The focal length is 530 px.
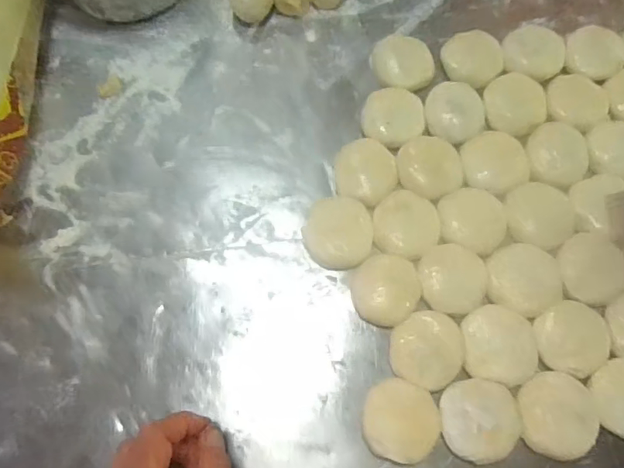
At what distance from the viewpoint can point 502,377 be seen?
0.418 meters

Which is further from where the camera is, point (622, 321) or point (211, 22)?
point (211, 22)

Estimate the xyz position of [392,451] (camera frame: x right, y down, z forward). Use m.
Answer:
(0.061, 0.163, 0.399)

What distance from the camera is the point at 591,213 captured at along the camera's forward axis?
1.490ft

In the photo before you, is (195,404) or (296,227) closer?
(195,404)

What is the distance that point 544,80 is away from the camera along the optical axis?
0.505 metres

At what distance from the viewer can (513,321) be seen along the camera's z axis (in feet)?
1.415

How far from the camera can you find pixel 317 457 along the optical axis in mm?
414

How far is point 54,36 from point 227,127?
20.5 centimetres

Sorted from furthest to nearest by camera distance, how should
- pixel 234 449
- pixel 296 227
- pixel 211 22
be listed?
pixel 211 22
pixel 296 227
pixel 234 449

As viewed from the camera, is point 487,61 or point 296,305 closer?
point 296,305

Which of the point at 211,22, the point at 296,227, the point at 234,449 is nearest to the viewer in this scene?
the point at 234,449

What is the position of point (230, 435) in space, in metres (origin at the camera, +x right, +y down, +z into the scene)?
(-0.064, 0.157, 0.417)

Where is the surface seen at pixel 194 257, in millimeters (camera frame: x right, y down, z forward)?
(-103, 21, 469)

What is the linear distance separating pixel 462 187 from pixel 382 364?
0.171 metres

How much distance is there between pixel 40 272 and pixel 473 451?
15.10 inches

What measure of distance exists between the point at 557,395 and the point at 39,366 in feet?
1.359

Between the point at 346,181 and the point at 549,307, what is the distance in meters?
0.199

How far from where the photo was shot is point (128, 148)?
0.492m

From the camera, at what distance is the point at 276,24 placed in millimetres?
537

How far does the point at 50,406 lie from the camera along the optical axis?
431mm

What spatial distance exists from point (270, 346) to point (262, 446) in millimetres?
77

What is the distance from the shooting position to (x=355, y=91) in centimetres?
52.0
